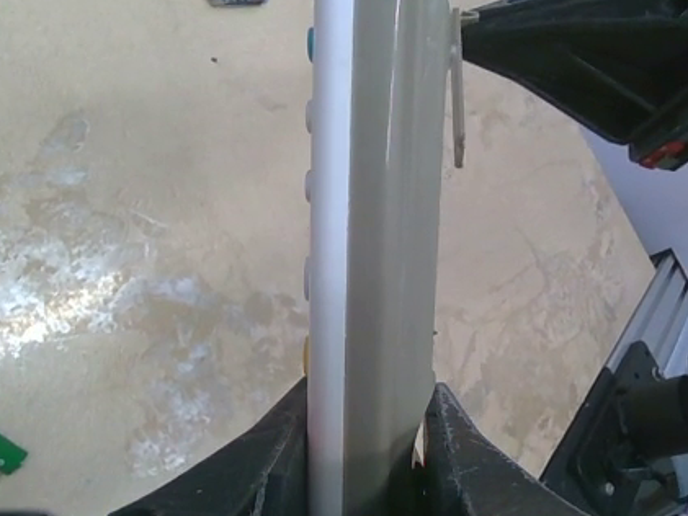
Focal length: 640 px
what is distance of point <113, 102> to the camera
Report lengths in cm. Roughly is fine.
33
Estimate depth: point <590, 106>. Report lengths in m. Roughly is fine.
0.25
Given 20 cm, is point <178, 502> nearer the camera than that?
yep
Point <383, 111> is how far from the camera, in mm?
95
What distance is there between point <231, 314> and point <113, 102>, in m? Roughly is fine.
0.12
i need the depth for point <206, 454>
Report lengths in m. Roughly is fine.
0.30
